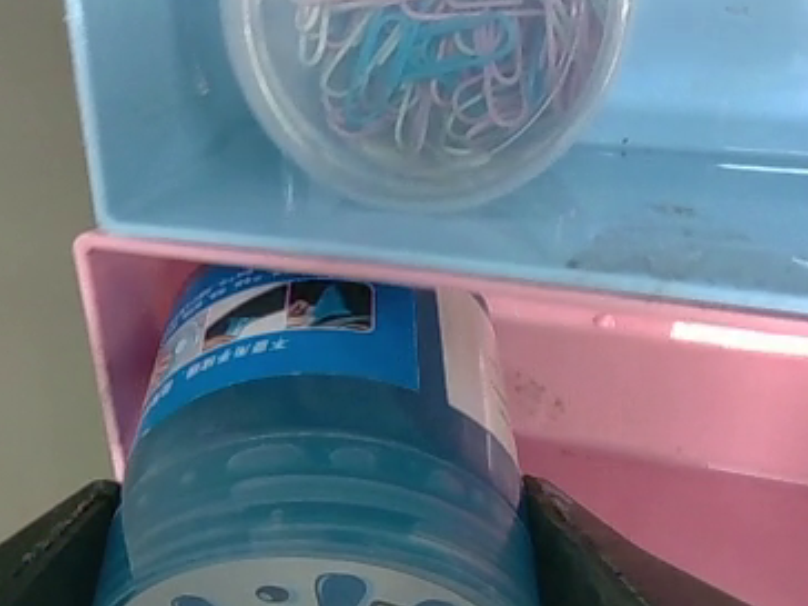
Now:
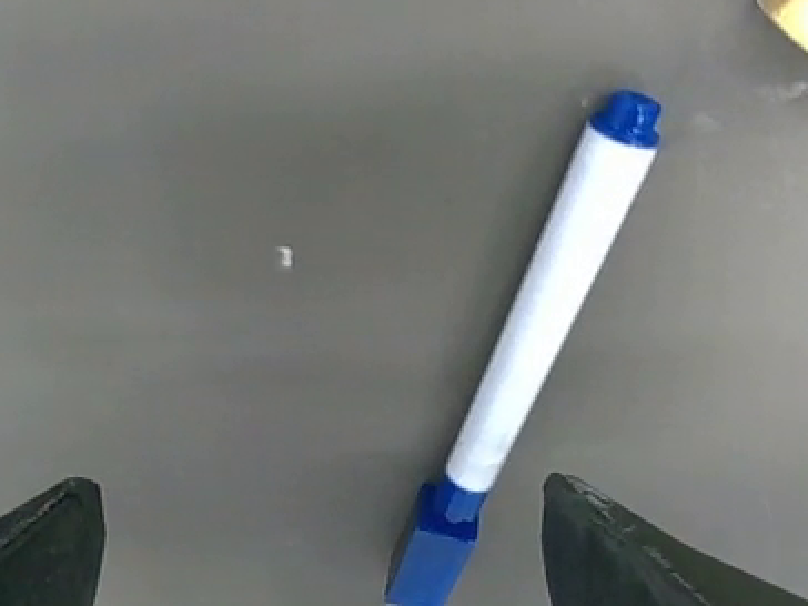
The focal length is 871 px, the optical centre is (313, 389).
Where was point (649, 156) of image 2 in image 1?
out of view
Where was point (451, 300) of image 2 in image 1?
out of view
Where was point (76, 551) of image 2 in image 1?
on the gripper
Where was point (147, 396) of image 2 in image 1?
out of view
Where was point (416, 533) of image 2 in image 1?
out of view
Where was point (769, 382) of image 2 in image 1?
out of view
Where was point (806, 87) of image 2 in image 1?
out of view
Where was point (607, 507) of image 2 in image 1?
on the gripper
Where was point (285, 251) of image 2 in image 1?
out of view
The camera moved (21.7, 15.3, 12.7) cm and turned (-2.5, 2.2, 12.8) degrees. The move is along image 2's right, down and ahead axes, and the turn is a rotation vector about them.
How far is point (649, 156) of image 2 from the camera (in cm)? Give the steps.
Match in image 1: out of view, so can't triangulate
Depth ≈ 12.1 cm
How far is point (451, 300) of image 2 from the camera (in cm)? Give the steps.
Match in image 1: out of view, so can't triangulate
Depth ≈ 14.7 cm
